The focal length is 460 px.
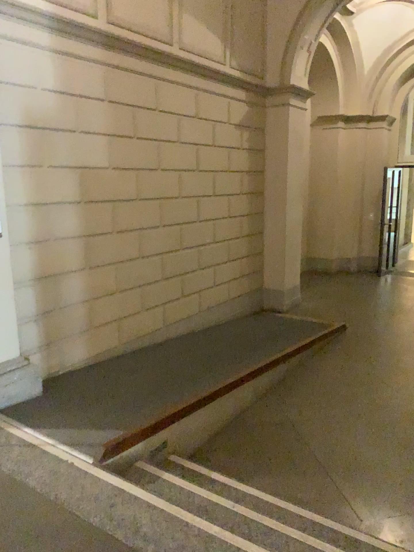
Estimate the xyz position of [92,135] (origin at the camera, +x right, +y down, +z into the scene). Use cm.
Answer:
(-97, -117, 388)

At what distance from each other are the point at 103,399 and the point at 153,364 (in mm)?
882

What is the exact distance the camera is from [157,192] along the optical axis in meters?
4.62

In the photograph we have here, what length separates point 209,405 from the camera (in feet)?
11.3

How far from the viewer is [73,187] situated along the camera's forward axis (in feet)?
12.3

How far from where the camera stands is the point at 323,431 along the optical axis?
11.7 ft

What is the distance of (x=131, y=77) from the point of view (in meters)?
4.19

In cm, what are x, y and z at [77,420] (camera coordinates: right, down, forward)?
(-85, 95, 301)

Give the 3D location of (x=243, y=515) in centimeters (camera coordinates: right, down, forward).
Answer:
(18, 120, 229)

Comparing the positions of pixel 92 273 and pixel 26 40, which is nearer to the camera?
pixel 26 40

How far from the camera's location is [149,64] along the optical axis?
434 cm

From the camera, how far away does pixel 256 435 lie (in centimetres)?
352

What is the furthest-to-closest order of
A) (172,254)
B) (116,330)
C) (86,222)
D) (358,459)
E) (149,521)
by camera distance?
(172,254) → (116,330) → (86,222) → (358,459) → (149,521)

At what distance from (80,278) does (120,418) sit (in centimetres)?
137

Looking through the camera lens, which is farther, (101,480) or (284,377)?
(284,377)

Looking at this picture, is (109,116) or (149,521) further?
(109,116)

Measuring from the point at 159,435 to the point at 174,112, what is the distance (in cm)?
321

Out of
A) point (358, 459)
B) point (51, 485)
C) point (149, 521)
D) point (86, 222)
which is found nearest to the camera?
point (149, 521)

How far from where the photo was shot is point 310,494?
111 inches

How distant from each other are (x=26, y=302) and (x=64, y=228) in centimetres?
68

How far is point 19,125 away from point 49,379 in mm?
1965

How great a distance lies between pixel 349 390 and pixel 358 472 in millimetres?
1245

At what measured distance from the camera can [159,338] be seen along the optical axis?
4906 mm
